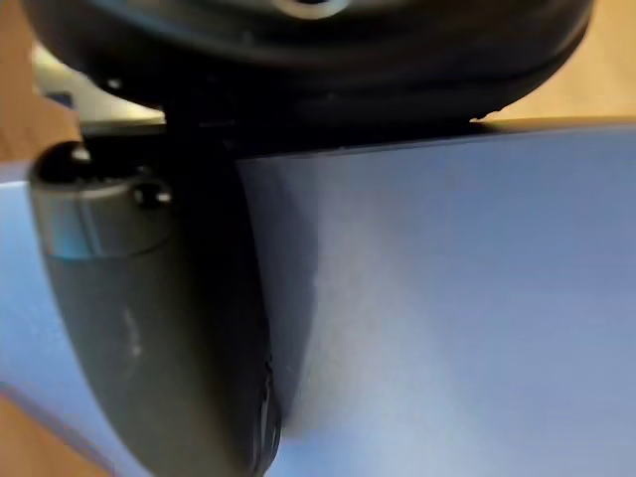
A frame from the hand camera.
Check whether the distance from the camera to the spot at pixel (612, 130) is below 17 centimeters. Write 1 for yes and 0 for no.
1
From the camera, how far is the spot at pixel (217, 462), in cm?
6.6
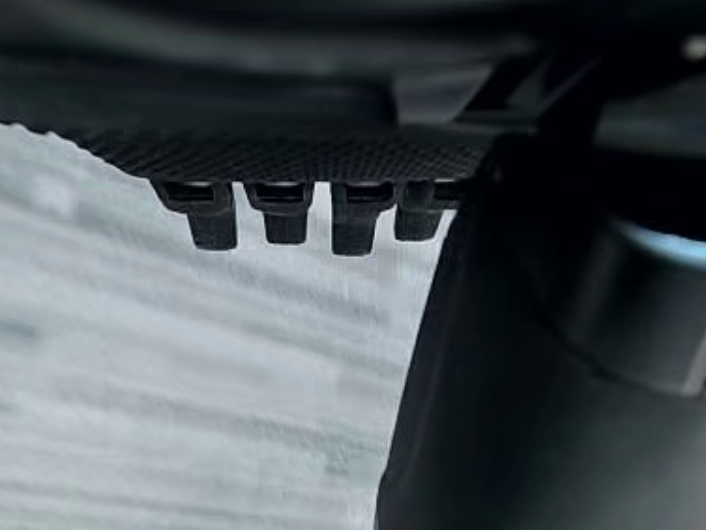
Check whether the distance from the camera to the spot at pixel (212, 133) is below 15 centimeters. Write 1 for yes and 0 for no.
1
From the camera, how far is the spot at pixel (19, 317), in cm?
49.7
